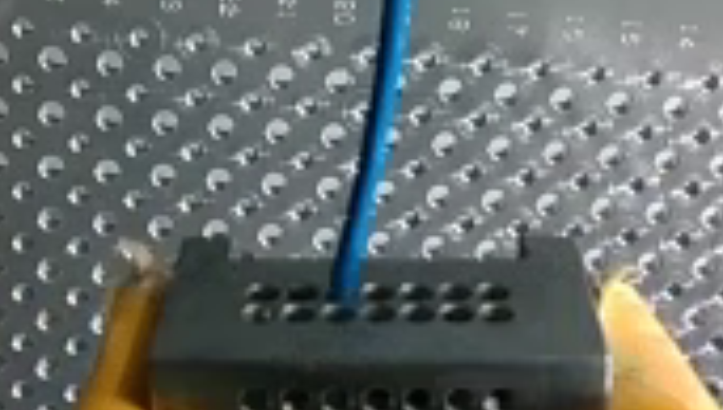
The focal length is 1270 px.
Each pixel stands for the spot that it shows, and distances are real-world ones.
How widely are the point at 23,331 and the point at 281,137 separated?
0.405ft

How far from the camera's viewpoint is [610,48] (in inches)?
17.40

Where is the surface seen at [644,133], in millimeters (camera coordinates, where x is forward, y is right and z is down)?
(456, 102, -26)

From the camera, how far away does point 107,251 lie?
0.47 metres

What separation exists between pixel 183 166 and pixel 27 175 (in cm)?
5.6

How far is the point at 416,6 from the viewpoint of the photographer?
0.44 m

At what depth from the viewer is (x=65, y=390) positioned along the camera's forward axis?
1.600ft

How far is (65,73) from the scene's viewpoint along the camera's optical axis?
0.44m

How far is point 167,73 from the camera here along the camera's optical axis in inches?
17.49

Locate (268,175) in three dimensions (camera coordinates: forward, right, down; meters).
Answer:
(0.458, -0.034, -0.011)

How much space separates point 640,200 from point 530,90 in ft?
0.19

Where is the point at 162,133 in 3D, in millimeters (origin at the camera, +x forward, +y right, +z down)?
(451, -71, -26)

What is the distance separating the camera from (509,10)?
1.434 feet

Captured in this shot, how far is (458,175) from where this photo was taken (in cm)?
45.8

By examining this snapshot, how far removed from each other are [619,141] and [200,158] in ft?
0.49

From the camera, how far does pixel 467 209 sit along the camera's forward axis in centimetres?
46.2
